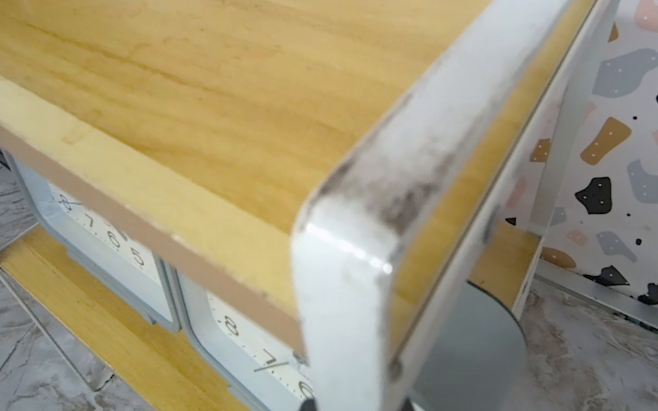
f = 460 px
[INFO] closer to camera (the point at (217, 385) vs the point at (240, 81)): The point at (240, 81).
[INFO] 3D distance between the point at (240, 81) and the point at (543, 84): 7.3 centimeters.
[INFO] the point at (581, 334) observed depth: 42.1 centimeters.
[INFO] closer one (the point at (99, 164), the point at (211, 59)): The point at (99, 164).
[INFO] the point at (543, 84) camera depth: 10.5 centimeters.
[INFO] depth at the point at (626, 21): 32.3 centimeters.
